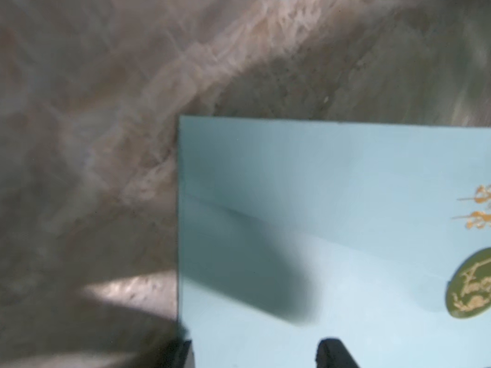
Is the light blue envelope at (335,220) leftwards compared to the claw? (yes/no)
No
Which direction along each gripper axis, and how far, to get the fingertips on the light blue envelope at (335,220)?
2.6 cm right, 3.0 cm up, 2.2 cm forward
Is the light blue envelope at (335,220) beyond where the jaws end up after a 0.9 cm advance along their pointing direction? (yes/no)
Yes
